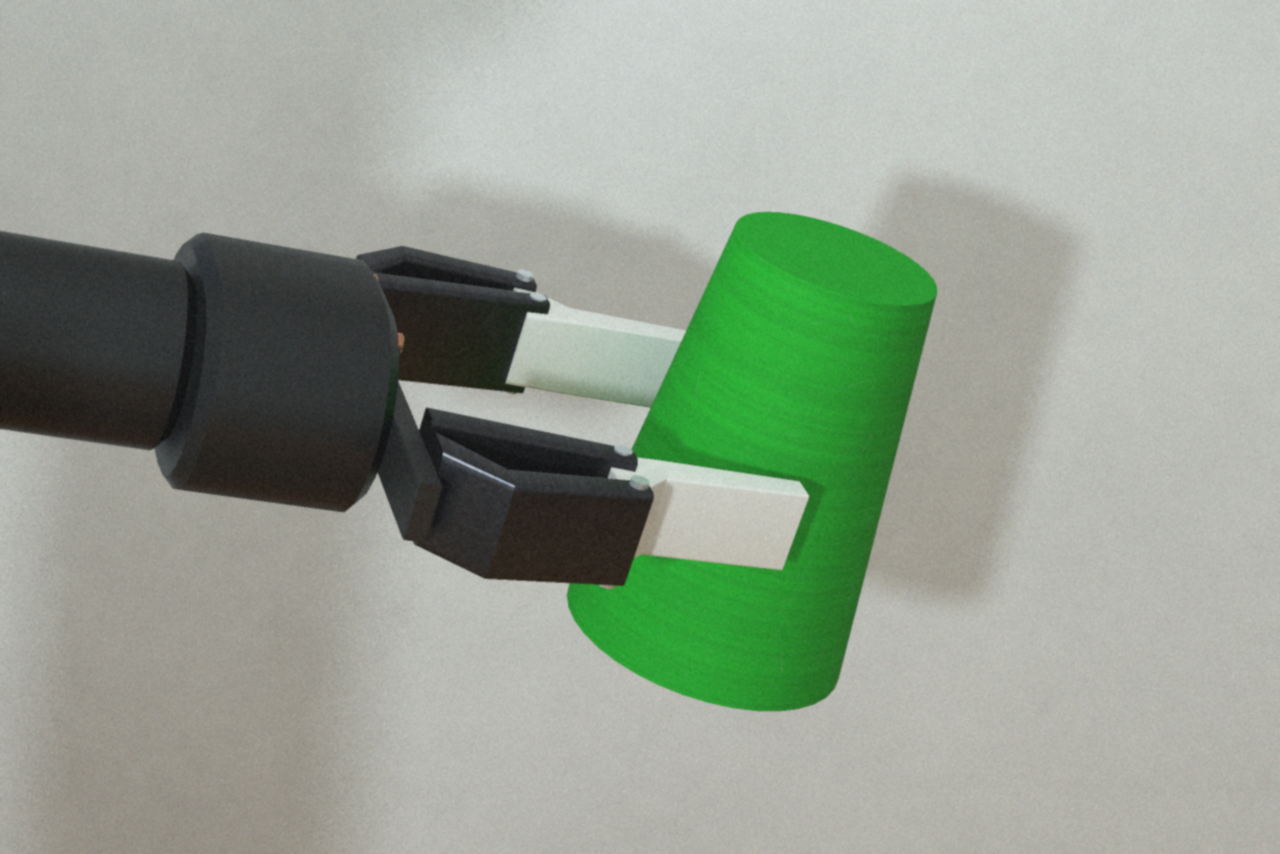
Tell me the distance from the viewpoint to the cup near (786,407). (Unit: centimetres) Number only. 64.2
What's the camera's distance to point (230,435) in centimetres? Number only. 59.5
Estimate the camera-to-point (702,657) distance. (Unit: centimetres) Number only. 66.2
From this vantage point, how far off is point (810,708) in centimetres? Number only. 95.7
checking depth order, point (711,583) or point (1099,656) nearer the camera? point (711,583)
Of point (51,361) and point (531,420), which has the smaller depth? point (51,361)
